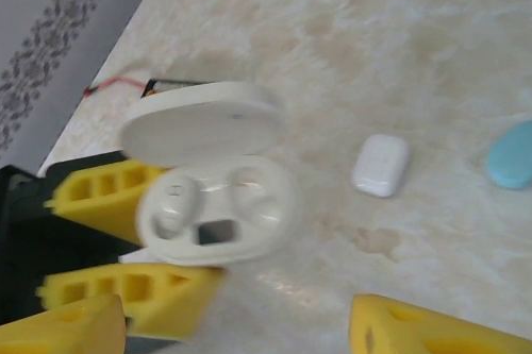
In what sideways direction, relative to this photo, does the small white earbud have to be moved to line up with the gripper?
=> right
Does forward motion of 10 centimeters put the gripper's fingertips on the far side of the point level with the small white earbud?
=> yep
